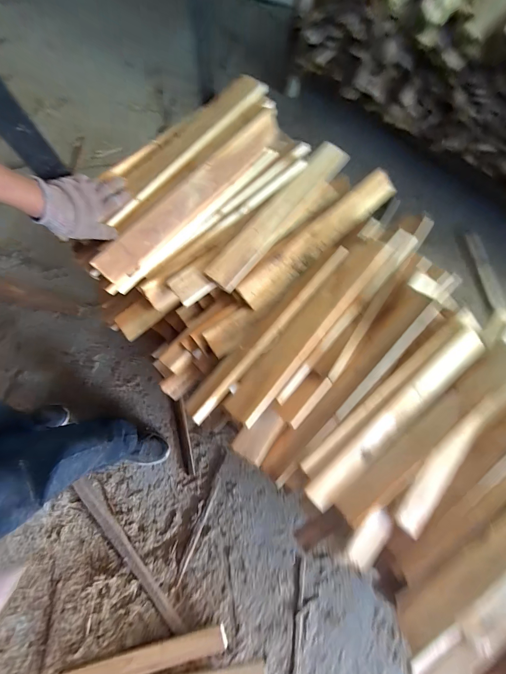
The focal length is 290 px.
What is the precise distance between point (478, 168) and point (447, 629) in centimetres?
140.5

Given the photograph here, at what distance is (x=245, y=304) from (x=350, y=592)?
1.018m

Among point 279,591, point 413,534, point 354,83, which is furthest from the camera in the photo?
point 354,83

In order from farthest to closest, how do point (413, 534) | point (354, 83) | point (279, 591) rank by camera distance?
point (354, 83) → point (279, 591) → point (413, 534)

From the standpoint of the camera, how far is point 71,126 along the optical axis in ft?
3.899

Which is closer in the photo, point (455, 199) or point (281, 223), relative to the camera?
point (281, 223)

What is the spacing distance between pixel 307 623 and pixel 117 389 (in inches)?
39.56

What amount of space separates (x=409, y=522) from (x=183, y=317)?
636 mm

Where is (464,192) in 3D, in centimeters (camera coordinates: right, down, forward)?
(87.6, -59.8, 122.0)

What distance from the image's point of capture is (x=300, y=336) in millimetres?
614

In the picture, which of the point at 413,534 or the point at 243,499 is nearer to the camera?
the point at 413,534

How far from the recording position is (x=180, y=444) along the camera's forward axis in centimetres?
105.8

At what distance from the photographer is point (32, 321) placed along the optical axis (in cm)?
111.7

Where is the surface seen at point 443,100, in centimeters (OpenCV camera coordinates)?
(68.0, -84.5, 105.2)

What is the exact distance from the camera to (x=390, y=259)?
657 millimetres

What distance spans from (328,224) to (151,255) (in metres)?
0.422

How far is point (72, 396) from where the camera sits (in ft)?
3.476

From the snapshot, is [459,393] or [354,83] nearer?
[459,393]

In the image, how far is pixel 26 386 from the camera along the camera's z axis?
105.6 cm

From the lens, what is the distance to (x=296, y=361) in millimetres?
602

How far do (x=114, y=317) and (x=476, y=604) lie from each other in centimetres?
90.7

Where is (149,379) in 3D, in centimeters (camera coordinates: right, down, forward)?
(-38.9, 16.0, 110.7)

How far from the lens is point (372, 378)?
2.026 feet
